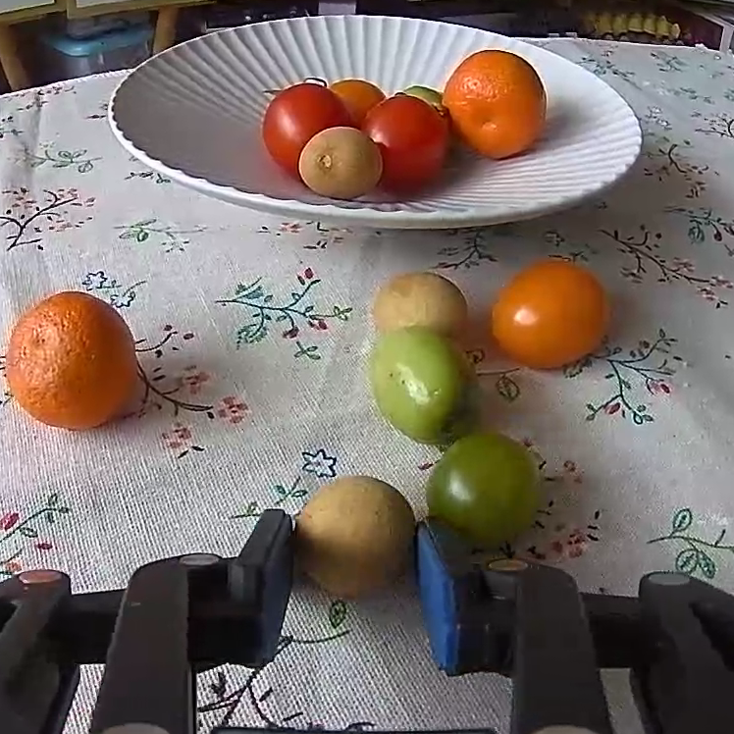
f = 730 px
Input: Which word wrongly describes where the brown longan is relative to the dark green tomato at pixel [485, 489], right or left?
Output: right
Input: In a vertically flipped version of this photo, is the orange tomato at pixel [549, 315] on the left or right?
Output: right
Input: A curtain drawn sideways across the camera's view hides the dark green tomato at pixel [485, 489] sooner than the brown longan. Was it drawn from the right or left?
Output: right
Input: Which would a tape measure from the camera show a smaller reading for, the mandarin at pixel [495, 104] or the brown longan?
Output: the brown longan
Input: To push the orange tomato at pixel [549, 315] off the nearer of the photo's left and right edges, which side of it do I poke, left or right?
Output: left
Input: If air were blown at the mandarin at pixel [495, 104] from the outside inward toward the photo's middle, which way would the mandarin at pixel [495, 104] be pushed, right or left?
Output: left
